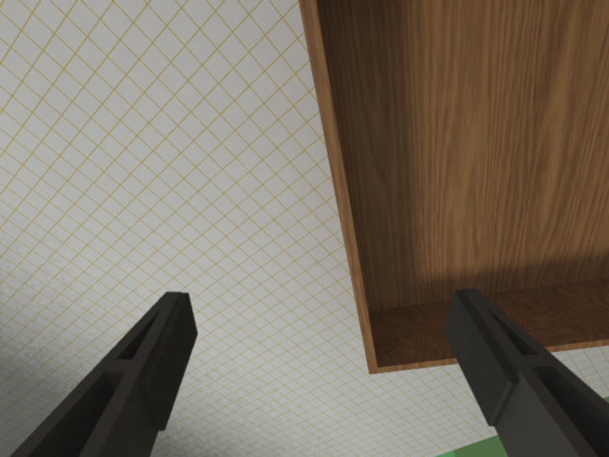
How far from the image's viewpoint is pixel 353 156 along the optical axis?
24.5 cm

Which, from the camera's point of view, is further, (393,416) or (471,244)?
(393,416)

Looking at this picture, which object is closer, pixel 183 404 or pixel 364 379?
pixel 364 379

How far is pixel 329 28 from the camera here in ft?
0.667

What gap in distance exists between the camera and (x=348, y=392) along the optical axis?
15.67 inches

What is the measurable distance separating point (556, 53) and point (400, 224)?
0.481 ft

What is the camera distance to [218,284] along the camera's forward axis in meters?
0.314

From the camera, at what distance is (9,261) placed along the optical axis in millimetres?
304

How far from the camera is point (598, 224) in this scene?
27.1 cm

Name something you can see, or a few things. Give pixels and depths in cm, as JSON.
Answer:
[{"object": "bin", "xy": [467, 164], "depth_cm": 24.7}]

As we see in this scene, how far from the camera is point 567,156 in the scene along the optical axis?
0.242 m

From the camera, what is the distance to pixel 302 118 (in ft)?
0.769

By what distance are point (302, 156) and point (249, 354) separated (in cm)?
23.0

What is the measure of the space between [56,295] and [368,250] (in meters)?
0.301

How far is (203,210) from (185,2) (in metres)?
0.141

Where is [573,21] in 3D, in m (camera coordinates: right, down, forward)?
(0.160, -0.123, 0.200)

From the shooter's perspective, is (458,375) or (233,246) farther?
(458,375)

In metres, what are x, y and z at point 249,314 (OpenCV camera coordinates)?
(-0.055, 0.085, 0.334)
